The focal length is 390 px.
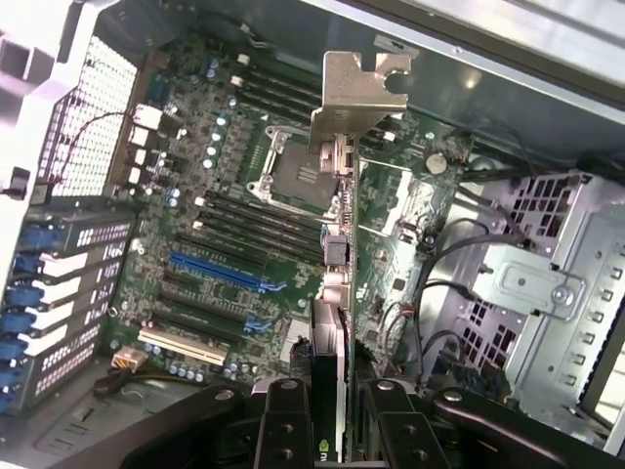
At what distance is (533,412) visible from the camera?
299 mm

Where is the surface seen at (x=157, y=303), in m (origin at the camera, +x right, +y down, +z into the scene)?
(-0.153, 0.064, 0.381)

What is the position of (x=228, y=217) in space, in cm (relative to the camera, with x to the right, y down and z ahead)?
(-8.1, -2.1, 37.1)

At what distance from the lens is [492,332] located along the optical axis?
0.35m

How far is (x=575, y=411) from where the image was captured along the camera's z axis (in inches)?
12.30

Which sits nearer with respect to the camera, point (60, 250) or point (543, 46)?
point (60, 250)

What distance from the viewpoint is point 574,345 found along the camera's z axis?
1.021ft

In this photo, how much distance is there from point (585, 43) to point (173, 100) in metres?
0.41

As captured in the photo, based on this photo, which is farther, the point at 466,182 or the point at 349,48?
the point at 466,182

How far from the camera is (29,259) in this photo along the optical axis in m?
0.25

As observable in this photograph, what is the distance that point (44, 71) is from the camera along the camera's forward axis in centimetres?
34.6

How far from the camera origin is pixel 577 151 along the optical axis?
321 millimetres

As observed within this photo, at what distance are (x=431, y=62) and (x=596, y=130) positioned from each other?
0.401ft

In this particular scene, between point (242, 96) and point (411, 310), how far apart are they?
0.853ft

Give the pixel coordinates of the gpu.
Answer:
[332,249]

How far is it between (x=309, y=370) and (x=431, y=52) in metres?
0.19

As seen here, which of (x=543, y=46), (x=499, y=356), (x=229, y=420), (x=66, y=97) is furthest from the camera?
(x=543, y=46)

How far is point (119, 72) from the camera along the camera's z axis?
295 mm
